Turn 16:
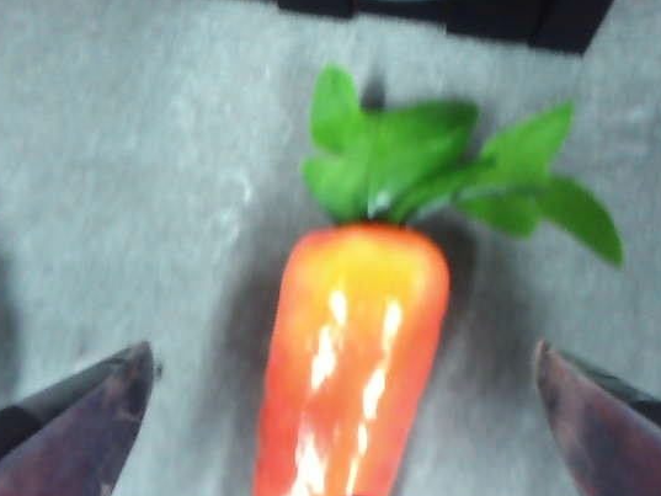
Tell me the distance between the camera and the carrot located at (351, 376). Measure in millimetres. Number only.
120
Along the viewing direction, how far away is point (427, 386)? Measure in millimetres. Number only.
153
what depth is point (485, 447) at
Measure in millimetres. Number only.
148
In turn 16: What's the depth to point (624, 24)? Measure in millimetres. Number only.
165
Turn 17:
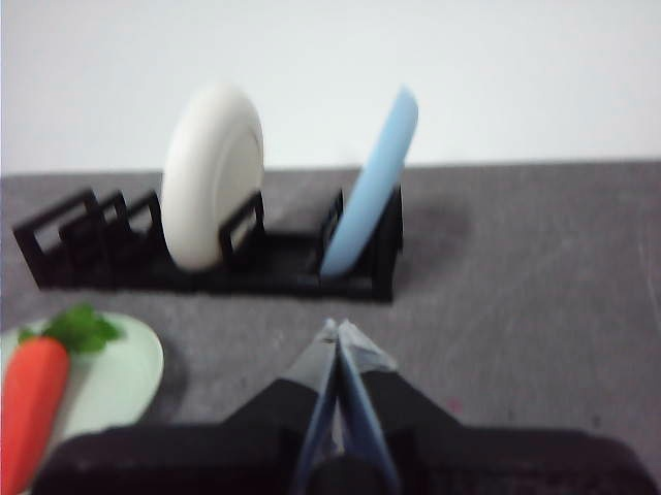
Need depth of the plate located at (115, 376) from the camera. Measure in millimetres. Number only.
384
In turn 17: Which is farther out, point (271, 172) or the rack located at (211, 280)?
point (271, 172)
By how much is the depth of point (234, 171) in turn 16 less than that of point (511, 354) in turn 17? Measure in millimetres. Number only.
192
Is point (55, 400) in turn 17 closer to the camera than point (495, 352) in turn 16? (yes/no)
no
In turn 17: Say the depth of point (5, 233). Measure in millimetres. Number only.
682
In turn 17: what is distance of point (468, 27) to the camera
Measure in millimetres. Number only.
662
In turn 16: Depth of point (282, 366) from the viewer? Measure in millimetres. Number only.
126
